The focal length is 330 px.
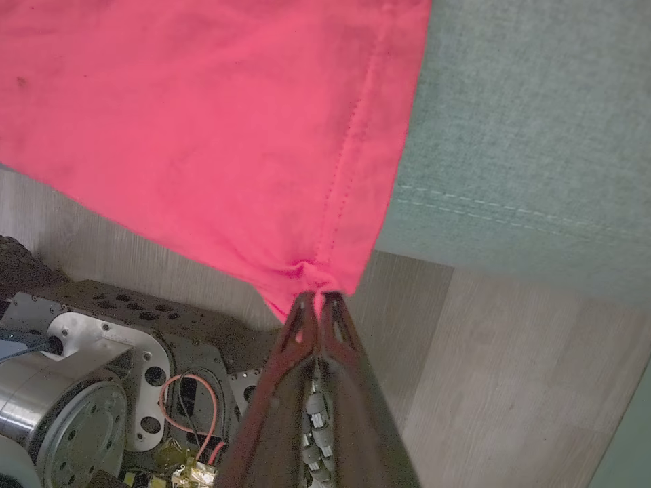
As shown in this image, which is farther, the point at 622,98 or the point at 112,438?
the point at 112,438

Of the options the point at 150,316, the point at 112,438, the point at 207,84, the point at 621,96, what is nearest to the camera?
the point at 621,96

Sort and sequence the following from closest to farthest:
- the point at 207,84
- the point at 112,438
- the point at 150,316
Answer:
the point at 207,84
the point at 112,438
the point at 150,316

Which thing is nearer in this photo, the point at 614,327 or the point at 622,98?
the point at 622,98

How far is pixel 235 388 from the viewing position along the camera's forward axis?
37.8cm

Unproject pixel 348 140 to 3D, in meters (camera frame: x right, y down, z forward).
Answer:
(0.009, -0.039, 0.127)

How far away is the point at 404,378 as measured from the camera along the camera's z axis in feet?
1.86

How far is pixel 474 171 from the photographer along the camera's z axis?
139 millimetres

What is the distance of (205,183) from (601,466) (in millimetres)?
762

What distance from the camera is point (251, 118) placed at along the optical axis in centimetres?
14.2

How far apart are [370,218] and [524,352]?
54.0 centimetres

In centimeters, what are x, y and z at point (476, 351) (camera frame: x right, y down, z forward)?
(24.4, 17.3, 55.1)

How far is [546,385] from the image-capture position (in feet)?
1.79

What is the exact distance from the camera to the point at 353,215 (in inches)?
5.13

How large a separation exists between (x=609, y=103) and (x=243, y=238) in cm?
14.3

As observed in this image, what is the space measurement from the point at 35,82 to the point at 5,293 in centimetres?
53.1

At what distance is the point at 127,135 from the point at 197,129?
0.134 ft

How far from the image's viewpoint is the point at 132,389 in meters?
0.44

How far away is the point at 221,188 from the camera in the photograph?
0.14 metres

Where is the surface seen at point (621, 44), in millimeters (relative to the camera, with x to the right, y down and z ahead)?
(99, -67, 111)

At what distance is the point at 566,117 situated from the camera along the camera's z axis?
124 millimetres

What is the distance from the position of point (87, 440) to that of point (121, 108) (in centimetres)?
39.1

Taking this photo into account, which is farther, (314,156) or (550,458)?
(550,458)
